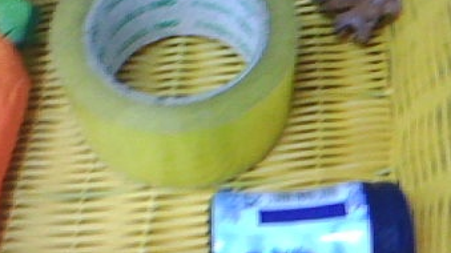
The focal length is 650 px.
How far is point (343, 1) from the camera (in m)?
0.330
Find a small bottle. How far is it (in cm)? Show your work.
Position in the image: (337, 241)
Edges: (212, 251), (414, 238)
Size in pixels = sqrt((414 - 212)^2 + (251 - 238)^2) = 202 px
True size ≈ 7.7 cm
Distance = focal length * true size / size in pixels = 650 * 7.7 / 202 = 24.8 cm
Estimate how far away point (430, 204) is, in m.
0.282
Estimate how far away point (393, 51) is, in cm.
33.7
